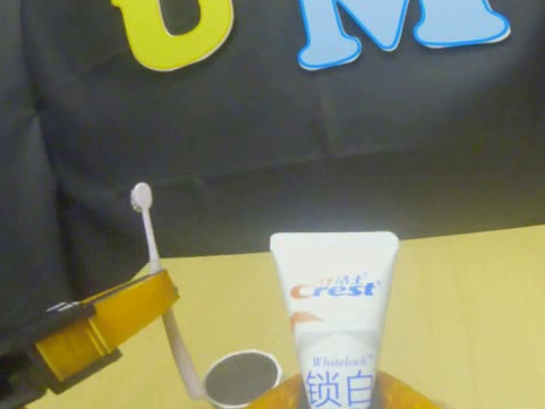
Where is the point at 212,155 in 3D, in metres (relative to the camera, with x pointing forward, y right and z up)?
(0.737, -0.125, 0.113)

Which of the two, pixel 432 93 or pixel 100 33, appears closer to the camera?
pixel 432 93

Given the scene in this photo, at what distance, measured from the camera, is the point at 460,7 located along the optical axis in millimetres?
427

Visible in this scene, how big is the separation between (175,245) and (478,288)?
0.682m

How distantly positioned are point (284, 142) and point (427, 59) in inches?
11.86

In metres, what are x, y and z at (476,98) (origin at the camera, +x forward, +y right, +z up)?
(0.485, 0.309, 0.198)

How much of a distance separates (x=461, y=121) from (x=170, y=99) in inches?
22.39

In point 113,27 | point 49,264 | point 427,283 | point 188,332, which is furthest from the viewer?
point 49,264

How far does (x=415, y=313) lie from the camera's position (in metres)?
0.421

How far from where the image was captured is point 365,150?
1.985ft

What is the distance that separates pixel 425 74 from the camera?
1.667 ft

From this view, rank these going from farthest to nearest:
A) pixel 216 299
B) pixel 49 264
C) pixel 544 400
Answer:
pixel 49 264
pixel 216 299
pixel 544 400

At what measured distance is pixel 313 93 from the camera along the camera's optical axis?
0.609m

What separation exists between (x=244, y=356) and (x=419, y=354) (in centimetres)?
20.0

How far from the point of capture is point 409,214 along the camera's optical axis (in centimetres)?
61.4

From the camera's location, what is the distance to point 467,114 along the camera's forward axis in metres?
0.503

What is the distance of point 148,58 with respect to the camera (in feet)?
2.351

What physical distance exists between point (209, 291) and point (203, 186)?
0.261 m

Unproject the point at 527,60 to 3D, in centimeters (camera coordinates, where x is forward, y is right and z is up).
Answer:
(42.2, 37.6, 26.6)

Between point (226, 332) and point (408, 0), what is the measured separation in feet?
2.097

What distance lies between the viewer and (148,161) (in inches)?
31.79

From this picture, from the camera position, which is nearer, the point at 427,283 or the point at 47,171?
the point at 427,283

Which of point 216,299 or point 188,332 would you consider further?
point 216,299
